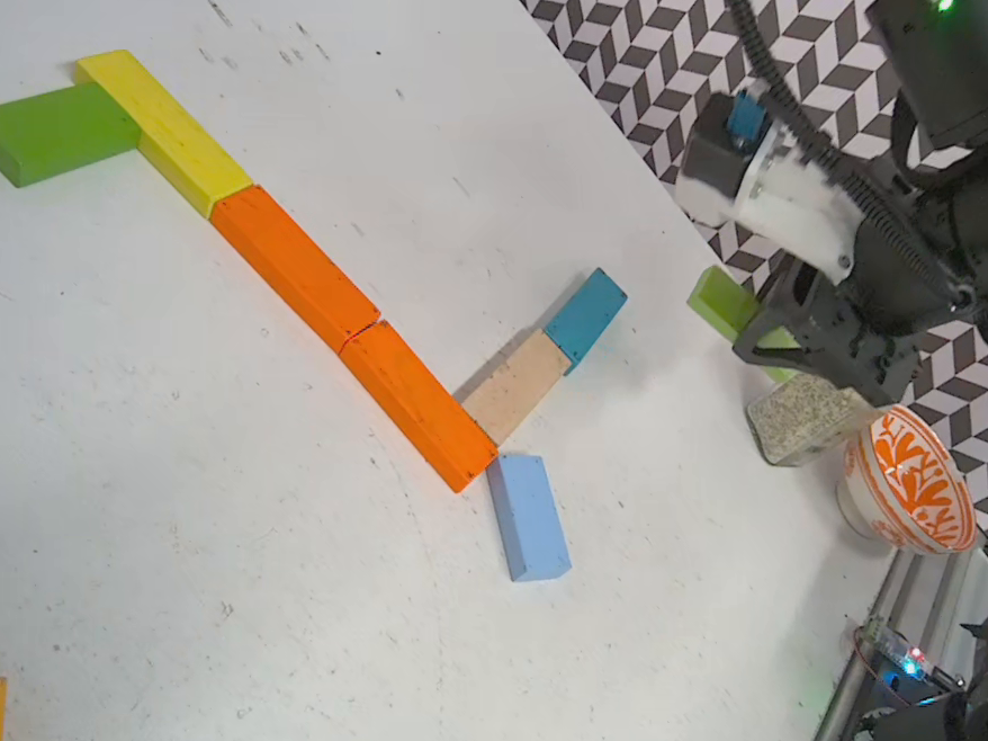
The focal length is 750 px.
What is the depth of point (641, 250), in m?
0.599
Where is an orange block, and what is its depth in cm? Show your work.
Position in the image: (253, 222)
Endpoints: (229, 197), (357, 332)
Size in the image = sqrt((357 - 229)**2 + (332 - 197)**2) = 186 px
Real size ~ 9.0 cm
Depth = focal length * real size / size in the image = 750 * 9.0 / 186 = 36.3 cm
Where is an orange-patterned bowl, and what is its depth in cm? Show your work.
Position in the image: (891, 494)
Endpoints: (857, 436), (955, 551)
Size in the image = sqrt((955 - 857)**2 + (551 - 436)**2) = 151 px
Real size ~ 11.2 cm
Depth = focal length * real size / size in the image = 750 * 11.2 / 151 = 55.6 cm
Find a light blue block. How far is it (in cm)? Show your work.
Position in the image: (539, 560)
Endpoints: (513, 455), (543, 579)
Size in the image = sqrt((543 - 513)**2 + (579 - 455)**2) = 128 px
Real size ~ 6.2 cm
Depth = focal length * real size / size in the image = 750 * 6.2 / 128 = 36.3 cm
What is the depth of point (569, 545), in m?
0.408
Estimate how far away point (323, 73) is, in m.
0.490
